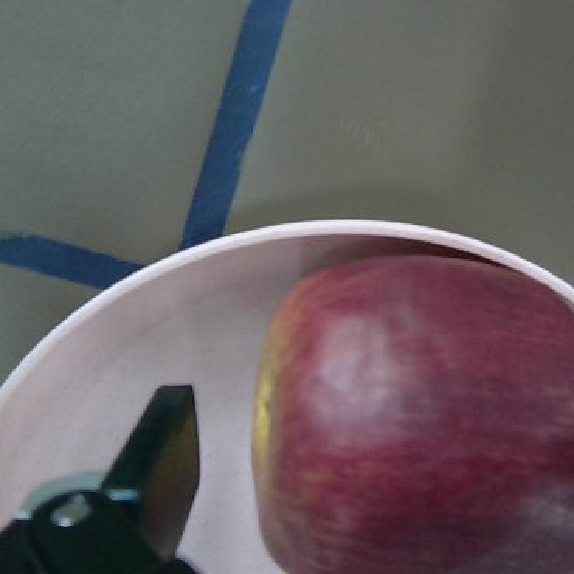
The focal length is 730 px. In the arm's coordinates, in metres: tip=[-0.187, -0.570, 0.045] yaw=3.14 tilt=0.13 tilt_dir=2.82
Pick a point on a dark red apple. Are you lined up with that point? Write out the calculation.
Dark red apple: pixel (435, 427)
Spot straight below the gripper: (412, 406)
Offset right in the picture ~ 0.000 m
Offset up in the picture ~ 0.009 m, after correcting for the viewing angle (in raw pixels, the point is below the landing spot)
Picture right, in the arm's axes = (cos(yaw), sin(yaw)) = (cos(3.14), sin(3.14)) = (-1.000, 0.002)
Picture up, in the arm's axes = (-sin(yaw), cos(yaw)) = (-0.002, -1.000)
Move = offset right * picture right + offset up * picture up = 0.000 * (-1.000, 0.002) + 0.009 * (-0.002, -1.000) = (0.000, -0.009) m
Target = tip + move = (-0.187, -0.570) + (0.000, -0.009) = (-0.187, -0.579) m
Length of the move = sqrt(0.000**2 + (-0.009)**2) = 0.009 m
Lined up (within 0.02 m)? 0.009 < 0.02, so yes
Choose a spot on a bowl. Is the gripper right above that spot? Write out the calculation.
Bowl: pixel (186, 318)
Spot straight below the gripper: (412, 406)
Offset right in the picture ~ -0.052 m
Offset up in the picture ~ 0.012 m
Picture right, in the arm's axes = (cos(yaw), sin(yaw)) = (cos(3.14), sin(3.14)) = (-1.000, 0.002)
Picture up, in the arm's axes = (-sin(yaw), cos(yaw)) = (-0.002, -1.000)
Move = offset right * picture right + offset up * picture up = -0.052 * (-1.000, 0.002) + 0.012 * (-0.002, -1.000) = (0.052, -0.012) m
Target = tip + move = (-0.187, -0.570) + (0.052, -0.012) = (-0.135, -0.582) m
Length of the move = sqrt(0.052**2 + (-0.012)**2) = 0.053 m
Lined up (within 0.02 m)? 0.053 >= 0.02, so no
